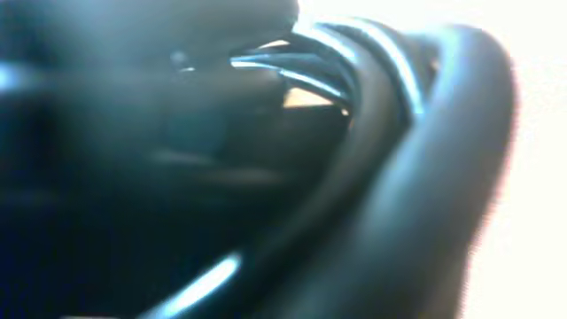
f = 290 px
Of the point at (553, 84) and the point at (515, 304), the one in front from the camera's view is the point at (515, 304).
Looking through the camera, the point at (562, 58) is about 33.5 centimetres away.
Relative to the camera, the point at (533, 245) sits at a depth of 19.5 centimetres.
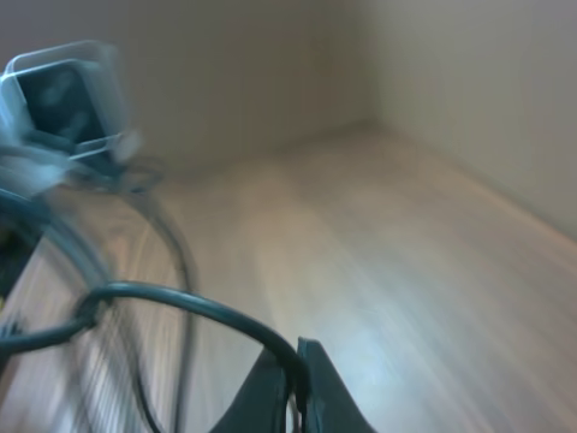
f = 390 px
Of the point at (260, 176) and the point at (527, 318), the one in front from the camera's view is the point at (527, 318).
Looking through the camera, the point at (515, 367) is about 35.3 centimetres away.
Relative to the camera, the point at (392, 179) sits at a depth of 68.5 centimetres.
